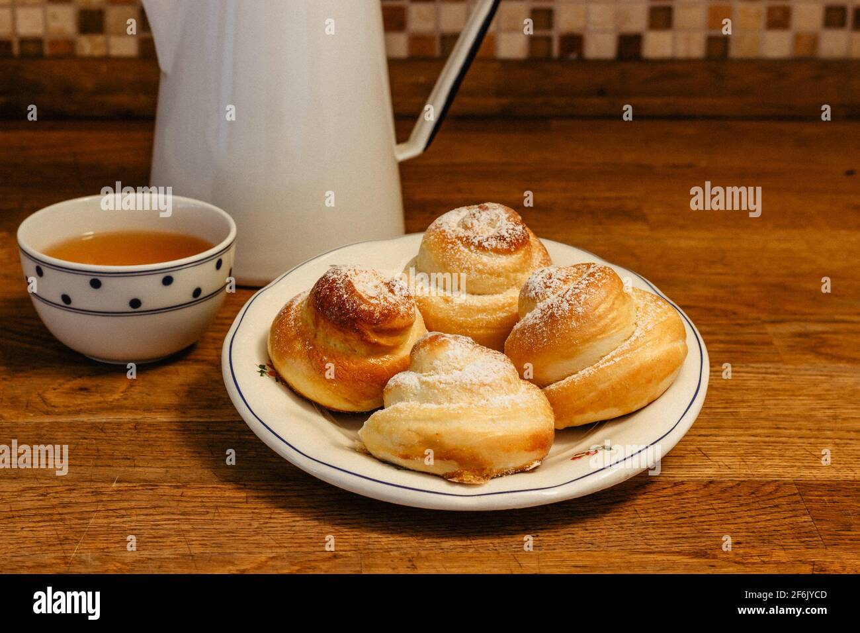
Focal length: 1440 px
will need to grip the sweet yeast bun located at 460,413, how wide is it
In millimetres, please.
88 millimetres
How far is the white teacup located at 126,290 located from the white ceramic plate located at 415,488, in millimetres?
217 millimetres
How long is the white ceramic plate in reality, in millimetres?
230 millimetres
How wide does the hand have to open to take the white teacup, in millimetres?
114 millimetres
